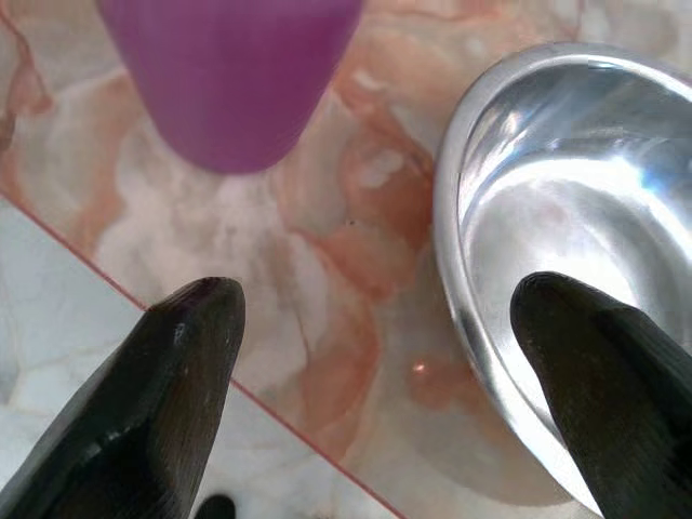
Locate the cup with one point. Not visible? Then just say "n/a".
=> (233, 76)
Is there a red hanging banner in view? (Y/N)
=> N
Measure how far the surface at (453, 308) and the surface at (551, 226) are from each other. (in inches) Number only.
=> 3.5
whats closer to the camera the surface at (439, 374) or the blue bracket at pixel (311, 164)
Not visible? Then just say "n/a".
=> n/a
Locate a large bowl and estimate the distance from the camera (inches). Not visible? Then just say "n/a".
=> (562, 217), 7.1 in
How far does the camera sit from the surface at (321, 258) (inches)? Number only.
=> 6.0
